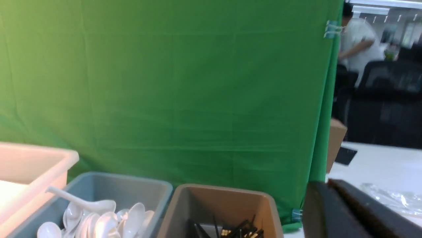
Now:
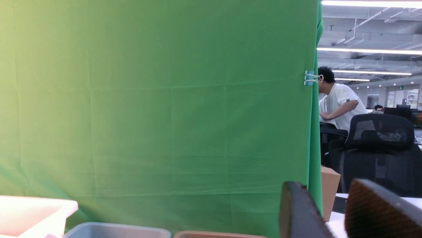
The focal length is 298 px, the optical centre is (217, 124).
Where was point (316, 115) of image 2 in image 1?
[333, 72]
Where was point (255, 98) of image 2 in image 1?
[266, 52]
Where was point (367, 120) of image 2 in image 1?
[381, 66]
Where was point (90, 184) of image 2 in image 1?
[89, 135]
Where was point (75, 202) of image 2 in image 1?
[76, 152]
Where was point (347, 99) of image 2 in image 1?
[363, 38]
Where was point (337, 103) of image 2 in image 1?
[351, 41]
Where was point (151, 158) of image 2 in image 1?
[152, 111]
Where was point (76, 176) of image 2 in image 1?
[75, 126]
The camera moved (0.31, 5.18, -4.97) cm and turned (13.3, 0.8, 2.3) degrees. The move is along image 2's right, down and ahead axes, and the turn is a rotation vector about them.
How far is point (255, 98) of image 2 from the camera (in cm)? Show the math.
Match in image 1: (266, 52)
Lens distortion: small
Corrected for the turn = (266, 52) rotated by (-13.3, -0.8, -2.3) degrees = (259, 121)
Shift in y = 121 − 98 = 23 px
Pixels from centre = 121 − 124 = -3 px
Depth = (focal length × move down − pixels from centre × move ahead) / shift = (298 × 5.18 − (-3) × (-4.97)) / 23 = (1543.64 − 14.91) / 23 = 1528.73 / 23 = 66.5 cm
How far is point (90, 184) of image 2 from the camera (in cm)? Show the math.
Match in image 1: (89, 135)
Lens distortion: small
Corrected for the turn = (89, 135) rotated by (-13.3, -0.8, -2.3) degrees = (81, 212)
Shift in y = 212 − 184 = 28 px
Pixels from centre = 212 − 124 = 88 px
Depth = (focal length × move down − pixels from centre × move ahead) / shift = (298 × 5.18 − 88 × (-4.97)) / 28 = (1543.64 − (-437.36)) / 28 = 1981 / 28 = 70.8 cm
